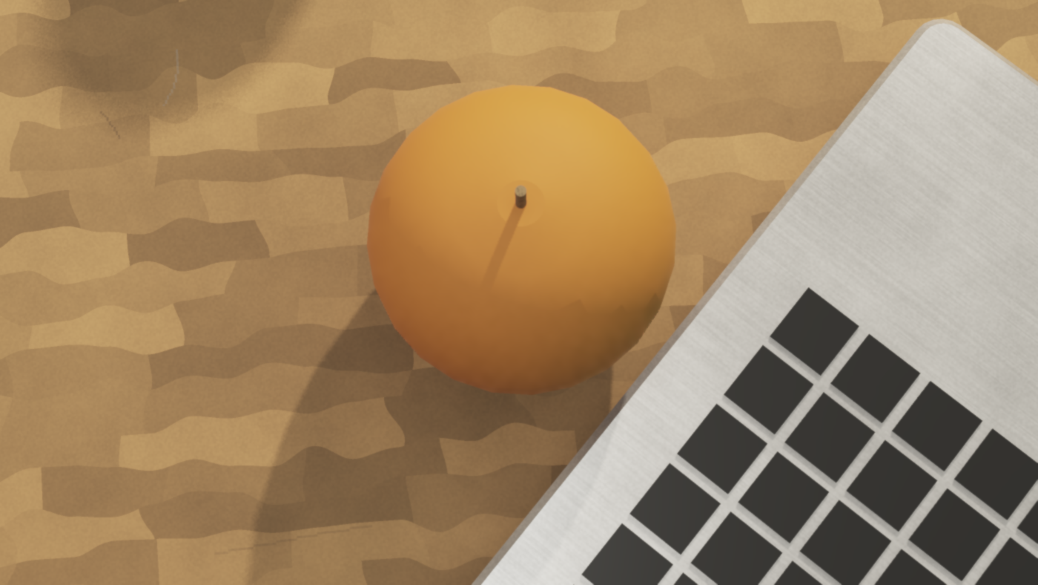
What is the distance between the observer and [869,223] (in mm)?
434

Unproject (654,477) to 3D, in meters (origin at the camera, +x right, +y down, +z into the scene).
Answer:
(0.033, 0.046, 0.421)

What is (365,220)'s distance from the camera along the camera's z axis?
44.8 centimetres

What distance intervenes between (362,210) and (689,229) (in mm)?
86

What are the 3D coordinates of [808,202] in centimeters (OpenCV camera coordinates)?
(7.4, -2.3, 43.6)

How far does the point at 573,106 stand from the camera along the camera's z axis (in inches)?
15.54

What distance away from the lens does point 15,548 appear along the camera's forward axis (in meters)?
0.430

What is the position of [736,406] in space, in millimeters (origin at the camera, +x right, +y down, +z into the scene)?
(54, 28, 425)

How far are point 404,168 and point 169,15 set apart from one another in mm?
107

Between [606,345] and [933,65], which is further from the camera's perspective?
[933,65]

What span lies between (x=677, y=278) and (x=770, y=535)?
0.234 feet

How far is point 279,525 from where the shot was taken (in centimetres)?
43.1

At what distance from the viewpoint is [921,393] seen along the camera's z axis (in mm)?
424

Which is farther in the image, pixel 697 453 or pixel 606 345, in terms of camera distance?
pixel 697 453

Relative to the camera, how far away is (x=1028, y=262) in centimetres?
43.2

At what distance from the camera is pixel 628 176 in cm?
38.8

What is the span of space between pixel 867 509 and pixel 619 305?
0.087m

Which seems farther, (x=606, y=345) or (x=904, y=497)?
(x=904, y=497)

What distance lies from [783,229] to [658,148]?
0.041 meters

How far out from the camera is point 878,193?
1.431 feet

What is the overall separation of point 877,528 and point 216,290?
0.586ft
